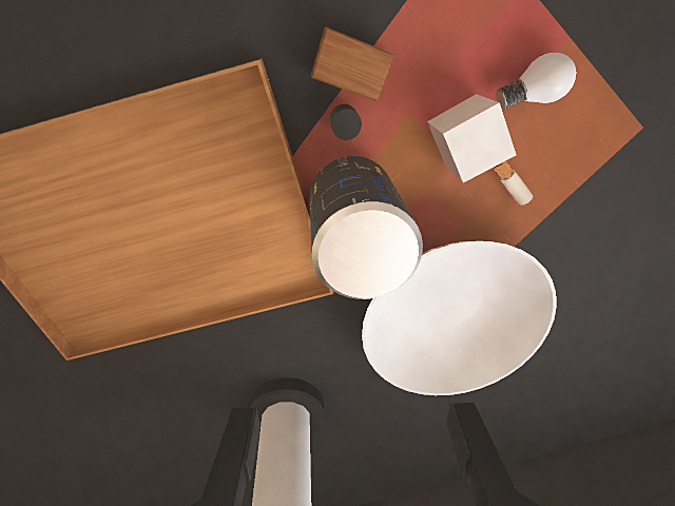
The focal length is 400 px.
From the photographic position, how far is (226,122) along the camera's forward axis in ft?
1.030

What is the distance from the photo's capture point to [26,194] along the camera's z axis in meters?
0.330

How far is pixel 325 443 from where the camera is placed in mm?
524

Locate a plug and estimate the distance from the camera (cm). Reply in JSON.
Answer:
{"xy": [513, 182], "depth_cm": 34.5}

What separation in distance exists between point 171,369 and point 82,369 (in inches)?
3.65

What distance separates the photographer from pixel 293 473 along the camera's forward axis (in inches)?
14.82

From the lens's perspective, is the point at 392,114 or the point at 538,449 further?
the point at 538,449

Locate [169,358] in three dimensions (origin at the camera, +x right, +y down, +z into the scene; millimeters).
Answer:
(-184, 116, 433)

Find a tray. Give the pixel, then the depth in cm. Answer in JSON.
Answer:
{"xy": [155, 214], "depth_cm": 34.7}

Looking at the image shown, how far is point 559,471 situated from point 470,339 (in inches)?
12.45

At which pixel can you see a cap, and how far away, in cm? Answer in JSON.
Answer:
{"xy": [345, 121], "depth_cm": 30.0}

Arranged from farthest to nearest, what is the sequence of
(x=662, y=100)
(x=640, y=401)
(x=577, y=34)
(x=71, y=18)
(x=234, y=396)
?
(x=640, y=401) > (x=234, y=396) > (x=662, y=100) > (x=577, y=34) > (x=71, y=18)

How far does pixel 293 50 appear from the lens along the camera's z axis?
0.968ft

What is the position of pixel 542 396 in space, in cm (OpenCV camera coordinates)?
(26.4, 18.5, 51.1)

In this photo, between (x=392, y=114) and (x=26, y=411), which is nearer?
(x=392, y=114)

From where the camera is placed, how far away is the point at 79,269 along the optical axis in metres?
0.368

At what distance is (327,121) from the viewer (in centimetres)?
32.2

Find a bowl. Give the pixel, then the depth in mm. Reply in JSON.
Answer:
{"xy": [461, 318], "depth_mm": 430}

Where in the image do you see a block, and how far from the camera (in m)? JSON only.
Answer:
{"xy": [351, 64], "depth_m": 0.278}

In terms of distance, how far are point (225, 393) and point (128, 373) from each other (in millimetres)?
108

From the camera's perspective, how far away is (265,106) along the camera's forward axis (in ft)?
1.018

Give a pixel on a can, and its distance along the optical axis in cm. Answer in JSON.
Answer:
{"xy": [361, 230], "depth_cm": 24.9}

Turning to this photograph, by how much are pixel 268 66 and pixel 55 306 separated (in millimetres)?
306
